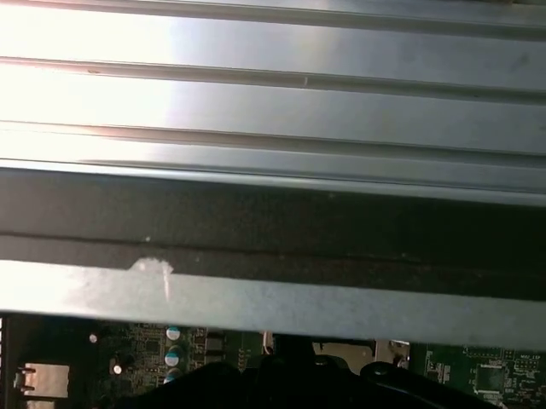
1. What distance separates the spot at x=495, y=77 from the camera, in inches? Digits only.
8.5
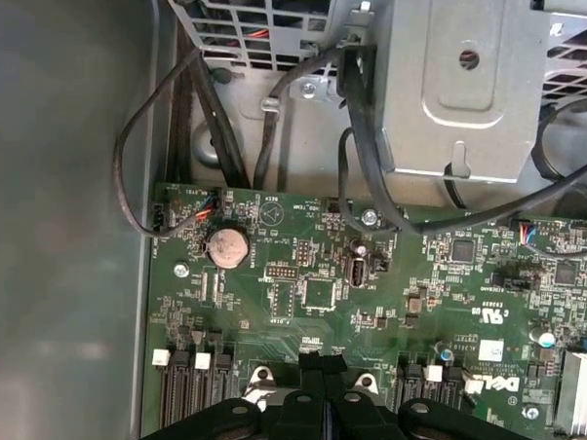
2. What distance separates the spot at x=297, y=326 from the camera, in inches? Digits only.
8.1
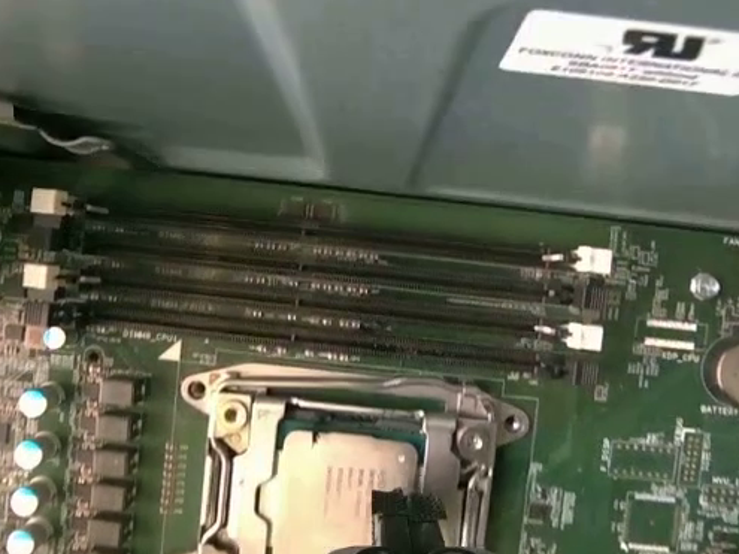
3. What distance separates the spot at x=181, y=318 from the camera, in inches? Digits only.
7.0
